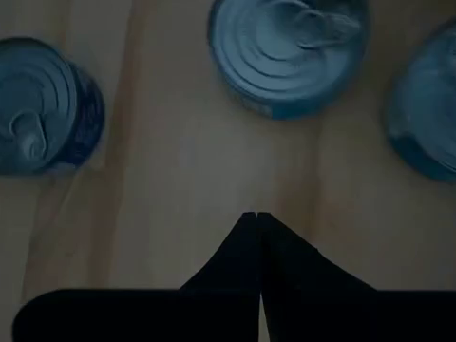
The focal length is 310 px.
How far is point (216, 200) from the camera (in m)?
0.191
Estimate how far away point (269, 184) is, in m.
0.187
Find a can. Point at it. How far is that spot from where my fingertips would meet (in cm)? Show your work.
Where the fingertips would meet: at (255, 225), depth ≈ 10.9 cm
Can: at (28, 104), depth ≈ 17.9 cm
Forward = object depth - fingertip depth = 17.9 - 10.9 = 7.0 cm
Right of the fingertips ≈ -12.7 cm
Down from the fingertips ≈ -5.9 cm
Total distance = sqrt(forward^2 + right^2 + down^2) = sqrt(7.0^2 + (-12.7)^2 + (-5.9)^2) = 15.7 cm
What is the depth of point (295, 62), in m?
0.160
